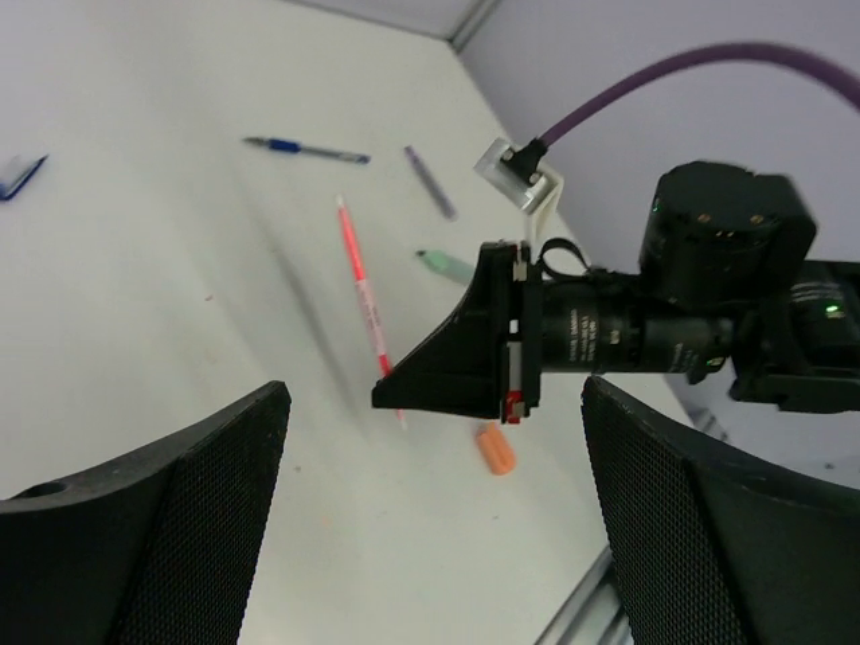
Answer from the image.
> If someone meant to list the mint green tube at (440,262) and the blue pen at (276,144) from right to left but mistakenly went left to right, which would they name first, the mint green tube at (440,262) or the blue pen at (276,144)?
the blue pen
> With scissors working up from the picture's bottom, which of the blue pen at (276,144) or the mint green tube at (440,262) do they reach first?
the mint green tube
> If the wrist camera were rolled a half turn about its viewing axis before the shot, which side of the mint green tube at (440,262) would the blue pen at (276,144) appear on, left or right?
right
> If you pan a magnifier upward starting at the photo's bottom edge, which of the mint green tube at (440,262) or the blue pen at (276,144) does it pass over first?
the mint green tube
